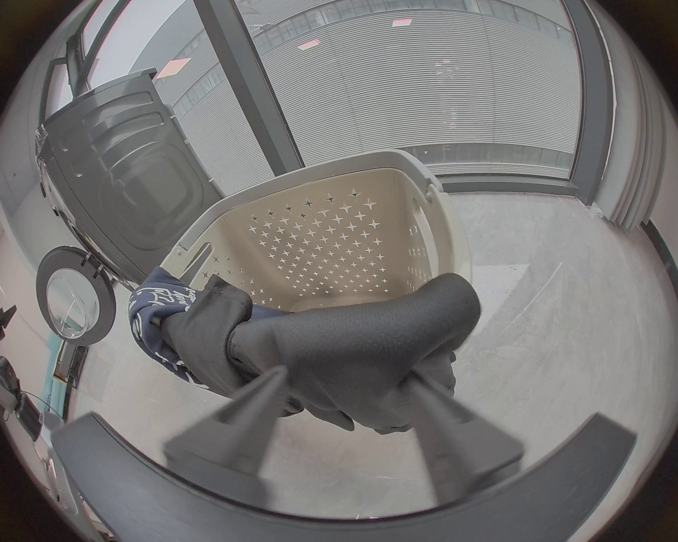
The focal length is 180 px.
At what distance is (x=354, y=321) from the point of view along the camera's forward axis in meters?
0.072

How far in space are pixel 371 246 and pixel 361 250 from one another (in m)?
0.024

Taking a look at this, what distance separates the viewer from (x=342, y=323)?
0.239 ft

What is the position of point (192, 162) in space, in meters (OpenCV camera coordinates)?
(-0.459, -0.337, 0.423)

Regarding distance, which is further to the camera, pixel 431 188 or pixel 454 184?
pixel 454 184

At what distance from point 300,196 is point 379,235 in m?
0.152

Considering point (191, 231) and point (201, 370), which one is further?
point (191, 231)

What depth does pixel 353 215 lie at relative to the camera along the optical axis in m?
0.300

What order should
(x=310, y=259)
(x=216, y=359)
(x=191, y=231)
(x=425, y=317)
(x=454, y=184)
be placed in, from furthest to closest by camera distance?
(x=454, y=184) → (x=310, y=259) → (x=191, y=231) → (x=216, y=359) → (x=425, y=317)

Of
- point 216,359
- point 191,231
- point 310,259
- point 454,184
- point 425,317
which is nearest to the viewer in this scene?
point 425,317

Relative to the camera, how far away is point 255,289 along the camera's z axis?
41.2 centimetres

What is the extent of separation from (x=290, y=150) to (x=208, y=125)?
45.6cm

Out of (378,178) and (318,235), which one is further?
(318,235)

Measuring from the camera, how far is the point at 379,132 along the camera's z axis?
0.649 meters

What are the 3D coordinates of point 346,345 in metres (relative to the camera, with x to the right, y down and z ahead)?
(0.003, 0.029, 0.069)

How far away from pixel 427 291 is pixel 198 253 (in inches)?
14.49

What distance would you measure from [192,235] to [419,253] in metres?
0.373

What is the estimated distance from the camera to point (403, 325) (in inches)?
2.55

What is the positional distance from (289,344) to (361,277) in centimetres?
36.2

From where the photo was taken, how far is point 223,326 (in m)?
0.134

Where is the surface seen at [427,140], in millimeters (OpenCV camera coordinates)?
(371, -553, 631)

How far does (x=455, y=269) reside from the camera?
80mm

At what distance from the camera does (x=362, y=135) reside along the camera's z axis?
2.194ft
